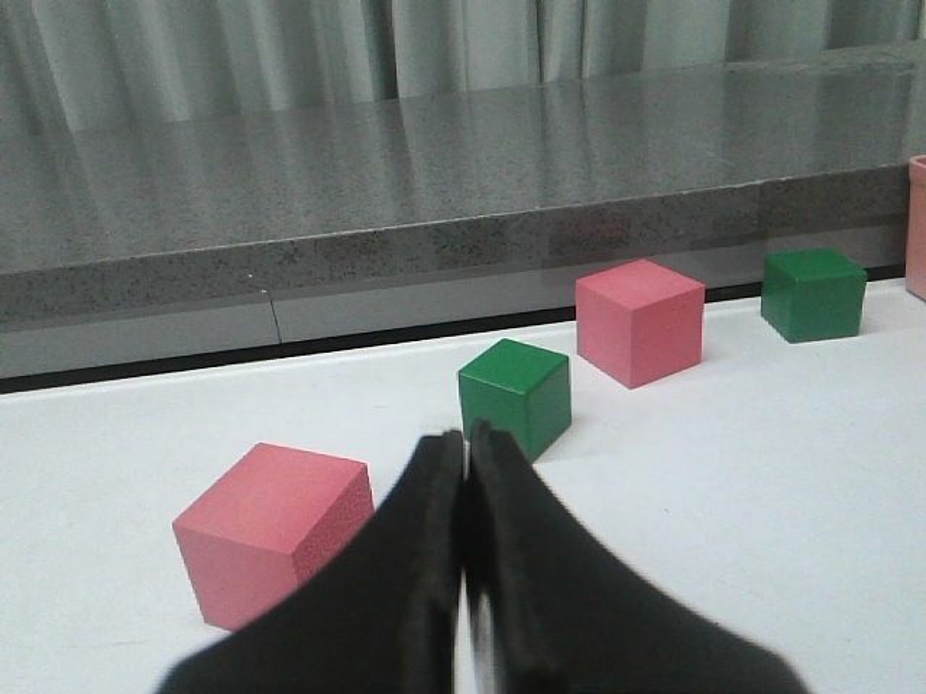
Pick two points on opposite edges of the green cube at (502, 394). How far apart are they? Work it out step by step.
True size ≈ 7.2 cm
Opposite edges: (459, 383), (570, 413)
Size in pixels = √((570 − 459)² + (413 − 383)²) = 115 px
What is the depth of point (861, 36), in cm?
116.3
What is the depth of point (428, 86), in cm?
111.1
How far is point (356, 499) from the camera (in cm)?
32.2
